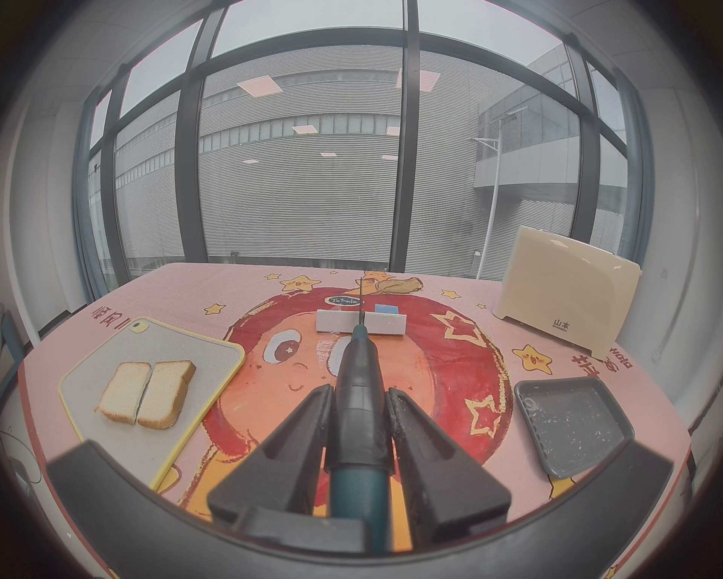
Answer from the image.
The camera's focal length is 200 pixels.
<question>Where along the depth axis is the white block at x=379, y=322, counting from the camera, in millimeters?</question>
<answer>around 247 mm</answer>
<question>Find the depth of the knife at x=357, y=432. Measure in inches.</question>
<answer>around 2.4 in</answer>
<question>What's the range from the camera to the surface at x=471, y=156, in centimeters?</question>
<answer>around 91.6 cm</answer>
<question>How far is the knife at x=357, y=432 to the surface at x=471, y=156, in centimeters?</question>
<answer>around 136.3 cm</answer>
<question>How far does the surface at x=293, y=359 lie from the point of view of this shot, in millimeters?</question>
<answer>around 203 mm</answer>
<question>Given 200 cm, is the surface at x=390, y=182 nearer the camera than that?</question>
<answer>yes</answer>
